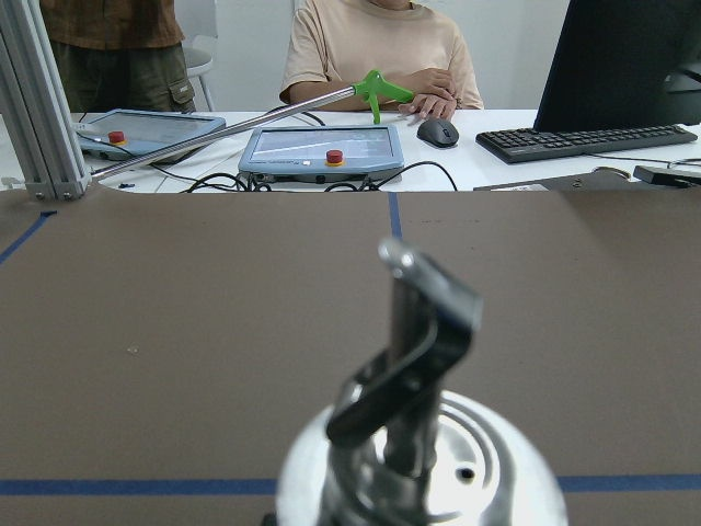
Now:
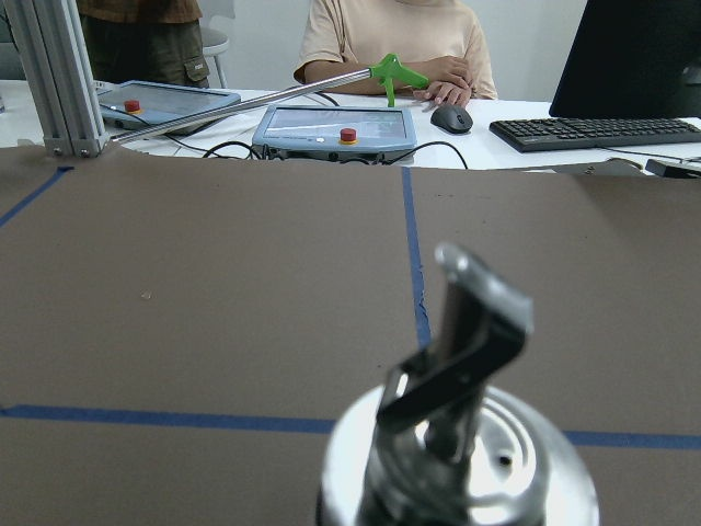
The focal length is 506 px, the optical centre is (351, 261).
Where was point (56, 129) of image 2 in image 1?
[37, 173]
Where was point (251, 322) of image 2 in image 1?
[239, 373]
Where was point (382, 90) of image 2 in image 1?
[367, 106]
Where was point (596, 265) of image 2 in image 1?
[587, 290]
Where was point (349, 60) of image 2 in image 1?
[334, 79]
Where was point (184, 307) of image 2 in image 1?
[171, 360]
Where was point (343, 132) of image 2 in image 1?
[329, 153]
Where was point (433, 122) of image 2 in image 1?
[419, 136]
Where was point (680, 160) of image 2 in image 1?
[668, 164]
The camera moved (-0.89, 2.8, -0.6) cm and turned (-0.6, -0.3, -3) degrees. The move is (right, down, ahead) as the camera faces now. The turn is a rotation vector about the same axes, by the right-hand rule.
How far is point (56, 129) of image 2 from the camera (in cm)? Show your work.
Match in image 1: (37, 173)
Lens distortion: small
With the camera's turn undone = (37, 173) rotated by (0.6, 0.3, 3) degrees = (45, 152)
Shift in y = 152 - 129 = 23 px
Pixels from centre = 152 - 261 = -109 px
Depth = (focal length * move down - pixels from centre * move ahead) / shift = (506 * 2.8 - (-109) * (-0.6)) / 23 = (1416.8 - 65.4) / 23 = 1351.4 / 23 = 58.8 cm
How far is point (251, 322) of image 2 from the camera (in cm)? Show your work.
Match in image 1: (239, 373)
Lens distortion: small
With the camera's turn undone = (239, 373) rotated by (0.6, 0.3, 3) degrees = (236, 361)
Shift in y = 361 - 322 = 39 px
Pixels from centre = 361 - 261 = 100 px
Depth = (focal length * move down - pixels from centre * move ahead) / shift = (506 * 2.8 - 100 * (-0.6)) / 39 = (1416.8 - (-60)) / 39 = 1476.8 / 39 = 37.9 cm
